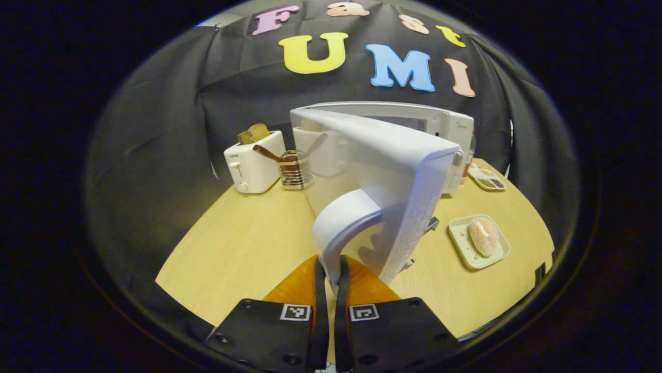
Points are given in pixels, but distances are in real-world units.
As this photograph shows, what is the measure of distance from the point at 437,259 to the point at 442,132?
31.0cm

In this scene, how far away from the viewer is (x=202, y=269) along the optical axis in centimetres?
24.4

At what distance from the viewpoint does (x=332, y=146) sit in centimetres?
14.2

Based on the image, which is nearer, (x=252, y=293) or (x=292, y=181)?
(x=252, y=293)

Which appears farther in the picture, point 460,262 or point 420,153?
point 460,262

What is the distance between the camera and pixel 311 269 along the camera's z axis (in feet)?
0.37

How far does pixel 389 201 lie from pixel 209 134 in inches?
41.83

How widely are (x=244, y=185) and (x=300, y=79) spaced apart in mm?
629

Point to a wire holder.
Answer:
(294, 174)

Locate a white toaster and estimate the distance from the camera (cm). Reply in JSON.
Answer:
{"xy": [253, 168], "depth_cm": 46.0}

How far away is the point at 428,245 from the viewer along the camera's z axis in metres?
0.28

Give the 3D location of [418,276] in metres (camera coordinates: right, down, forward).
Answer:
(0.153, 0.171, 0.221)

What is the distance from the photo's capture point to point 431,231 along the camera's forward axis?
308mm

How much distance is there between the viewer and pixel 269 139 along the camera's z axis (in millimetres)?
513

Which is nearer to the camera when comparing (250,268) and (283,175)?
(250,268)

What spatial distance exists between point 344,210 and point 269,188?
0.49m

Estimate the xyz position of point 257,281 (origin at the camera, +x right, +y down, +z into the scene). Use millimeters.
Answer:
(-135, 193, 240)

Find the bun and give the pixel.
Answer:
(483,235)

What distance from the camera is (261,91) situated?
0.65 m

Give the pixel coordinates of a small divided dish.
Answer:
[486, 178]

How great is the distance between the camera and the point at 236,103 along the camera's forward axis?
670 mm
